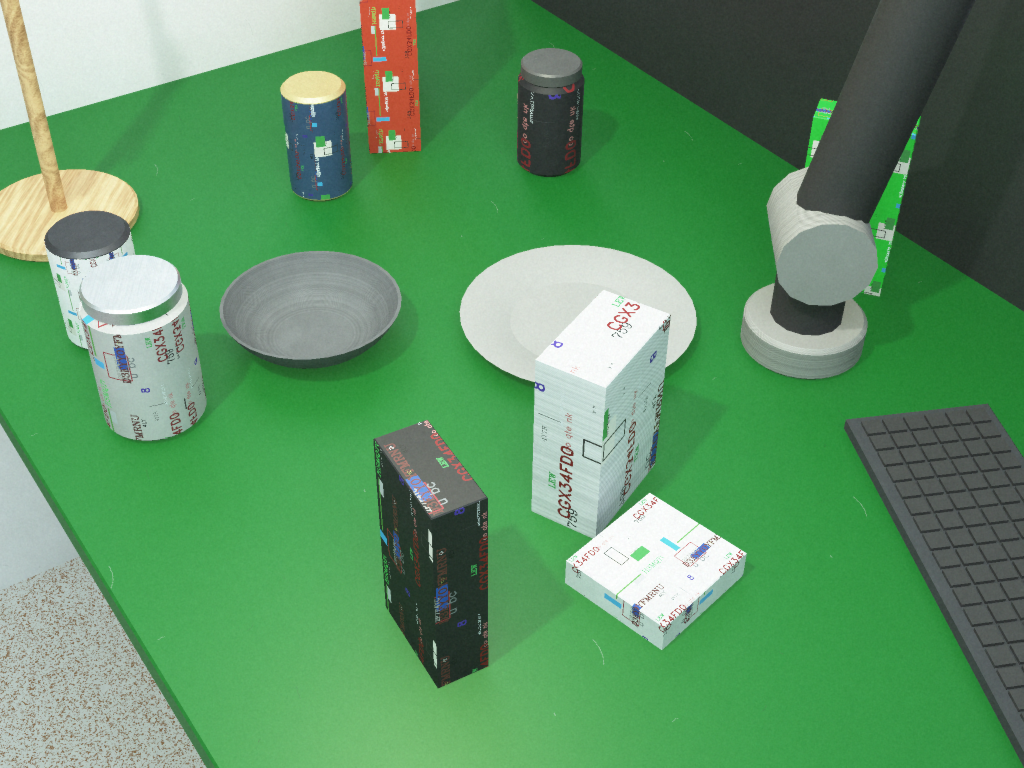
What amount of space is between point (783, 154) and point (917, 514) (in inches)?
22.24

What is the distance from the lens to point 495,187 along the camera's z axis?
148.3 cm

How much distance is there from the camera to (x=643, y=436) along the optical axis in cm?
110.0

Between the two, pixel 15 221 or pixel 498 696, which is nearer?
pixel 498 696

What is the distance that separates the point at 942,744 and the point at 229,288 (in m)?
0.72

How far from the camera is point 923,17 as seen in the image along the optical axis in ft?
3.40

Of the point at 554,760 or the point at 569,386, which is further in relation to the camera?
the point at 569,386

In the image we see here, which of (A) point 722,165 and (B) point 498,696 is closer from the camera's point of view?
(B) point 498,696

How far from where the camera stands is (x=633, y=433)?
1.08 metres

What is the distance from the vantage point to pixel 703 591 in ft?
3.33

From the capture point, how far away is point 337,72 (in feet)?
5.51

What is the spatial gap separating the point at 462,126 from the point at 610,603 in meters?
0.73

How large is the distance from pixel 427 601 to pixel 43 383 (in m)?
0.49

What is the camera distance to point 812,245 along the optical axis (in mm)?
1156

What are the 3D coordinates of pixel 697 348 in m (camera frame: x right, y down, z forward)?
(0.171, -0.033, 1.275)

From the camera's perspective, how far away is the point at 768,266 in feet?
4.51

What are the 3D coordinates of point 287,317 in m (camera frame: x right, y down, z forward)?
(-0.211, -0.063, 1.297)
